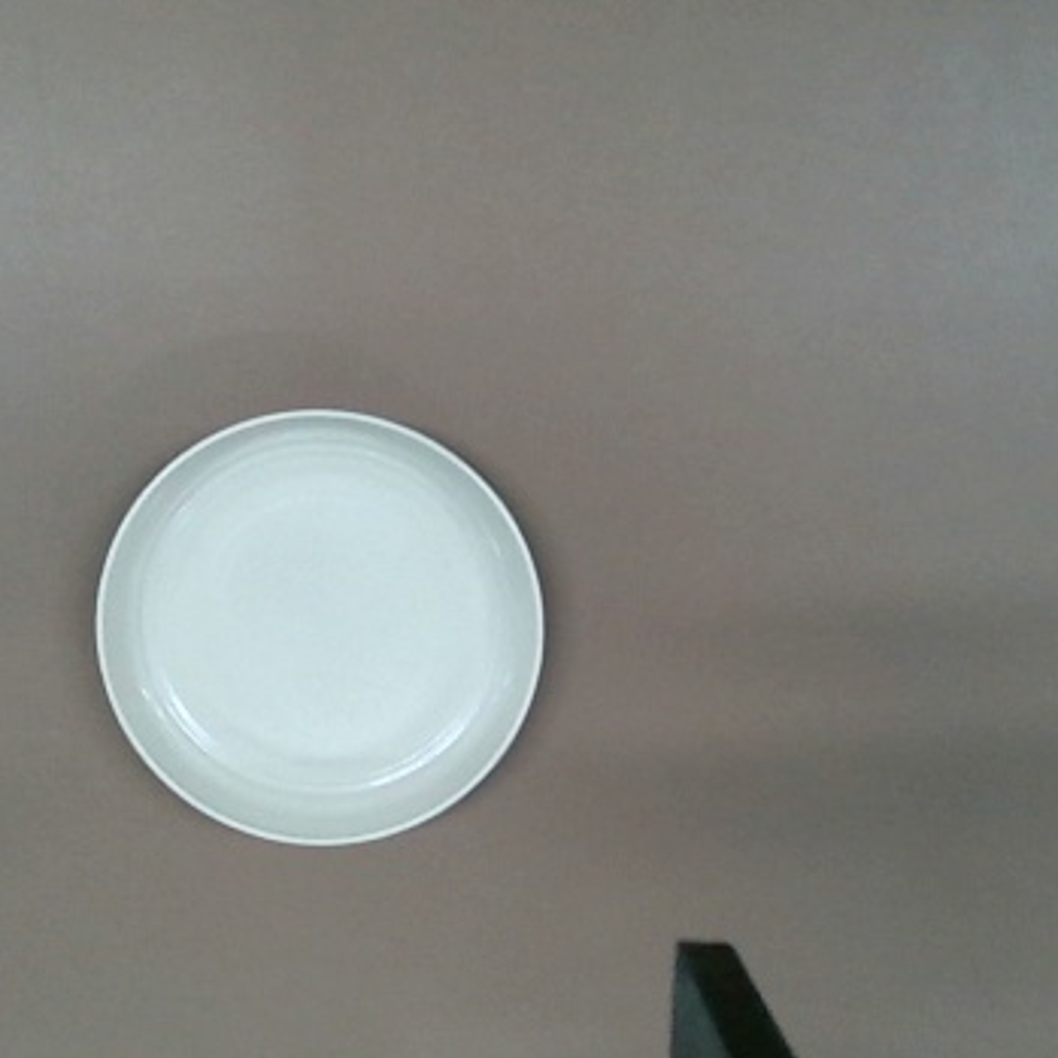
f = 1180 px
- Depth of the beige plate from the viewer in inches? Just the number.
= 21.3
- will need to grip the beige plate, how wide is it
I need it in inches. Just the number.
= 7.9
